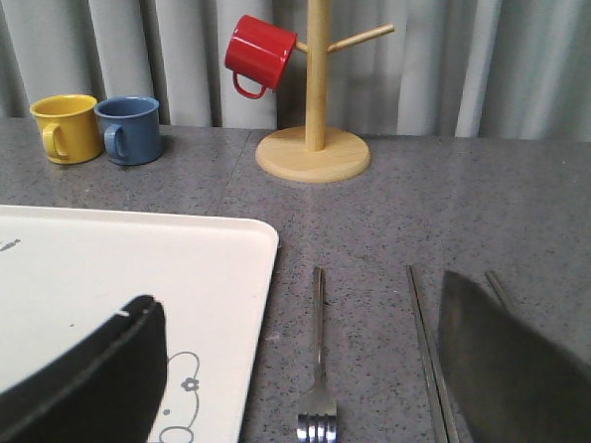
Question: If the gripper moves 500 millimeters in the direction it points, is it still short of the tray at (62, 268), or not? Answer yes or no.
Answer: No

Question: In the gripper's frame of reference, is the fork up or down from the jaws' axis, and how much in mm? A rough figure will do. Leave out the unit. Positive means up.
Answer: -168

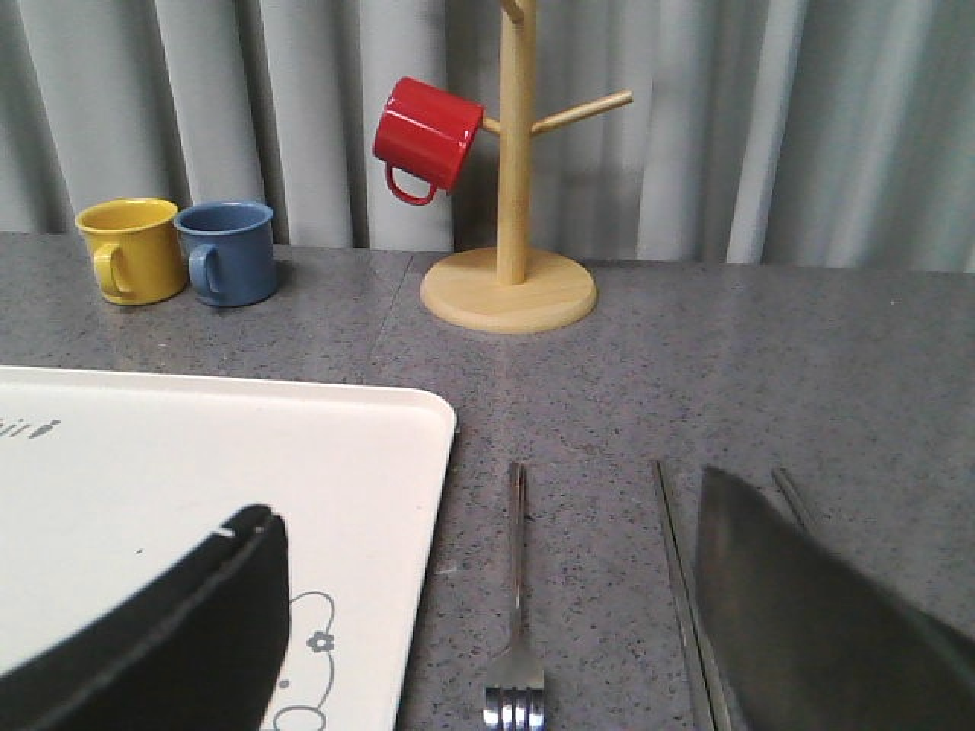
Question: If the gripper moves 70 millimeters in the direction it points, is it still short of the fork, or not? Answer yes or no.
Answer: Yes

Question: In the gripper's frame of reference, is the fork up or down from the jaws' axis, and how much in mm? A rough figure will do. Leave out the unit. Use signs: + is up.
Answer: -169

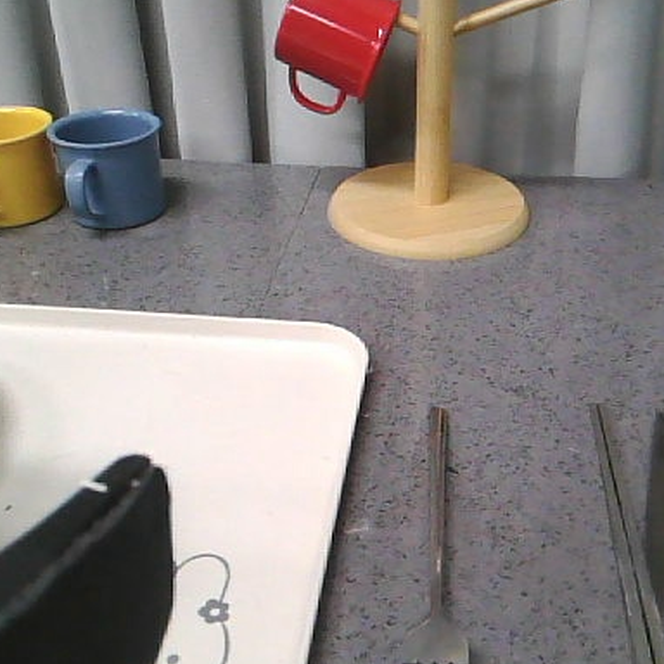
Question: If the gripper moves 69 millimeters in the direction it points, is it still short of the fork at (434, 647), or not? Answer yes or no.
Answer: Yes

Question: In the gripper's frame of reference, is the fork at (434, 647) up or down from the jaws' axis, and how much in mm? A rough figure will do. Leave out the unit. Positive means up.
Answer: -169

